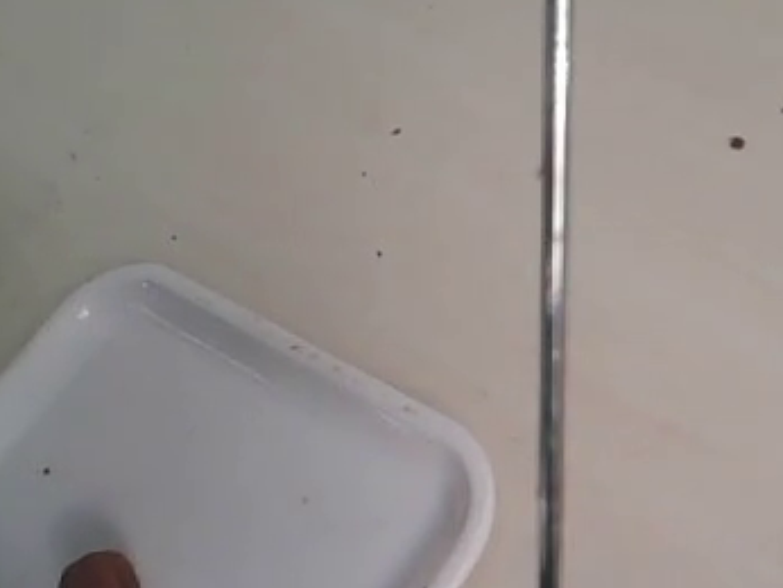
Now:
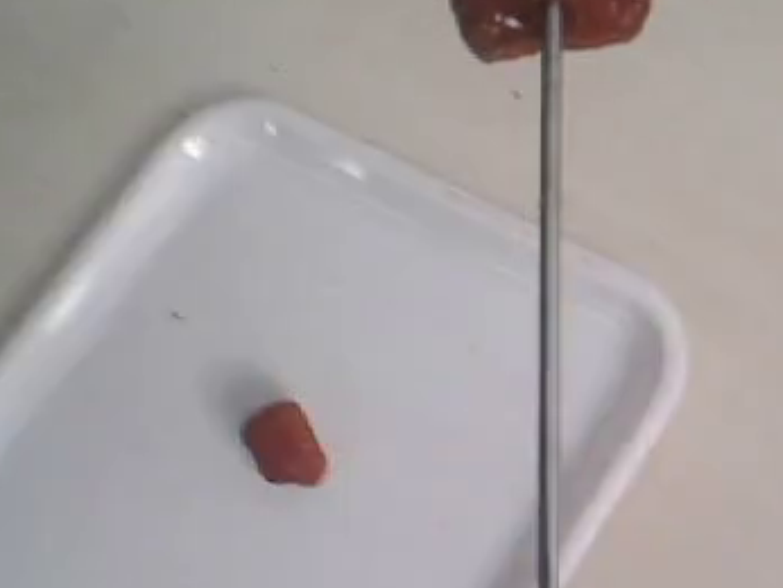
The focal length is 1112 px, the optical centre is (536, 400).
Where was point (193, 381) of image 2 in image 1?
[44, 532]
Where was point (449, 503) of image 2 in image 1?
out of view
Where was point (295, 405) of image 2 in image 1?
[118, 557]
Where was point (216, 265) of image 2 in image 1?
[86, 421]
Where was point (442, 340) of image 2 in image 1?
[273, 490]
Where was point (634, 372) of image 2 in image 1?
[446, 521]
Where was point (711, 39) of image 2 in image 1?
[561, 196]
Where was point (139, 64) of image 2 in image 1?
[61, 239]
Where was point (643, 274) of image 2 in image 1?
[471, 423]
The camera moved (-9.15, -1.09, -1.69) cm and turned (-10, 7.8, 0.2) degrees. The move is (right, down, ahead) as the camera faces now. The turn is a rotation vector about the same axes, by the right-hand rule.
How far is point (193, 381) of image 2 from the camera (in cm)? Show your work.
In image 1: (44, 532)
Lens distortion: small
Corrected for the turn = (44, 532) rotated by (10, -7.8, -0.2) degrees = (-146, 342)
Shift in x = -146 - 193 = -339 px
Pixels from centre = -146 - 536 = -682 px
Depth = (focal length * move right - pixels from centre * move ahead) / shift = (1112 * (-9.15) - (-682) * (-1.69)) / (-339) = (-10174.8 - 1152.58) / (-339) = -11327.38 / (-339) = 33.4 cm
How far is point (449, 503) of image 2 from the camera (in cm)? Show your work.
In image 1: out of view, so can't triangulate
Depth ~ 30.8 cm
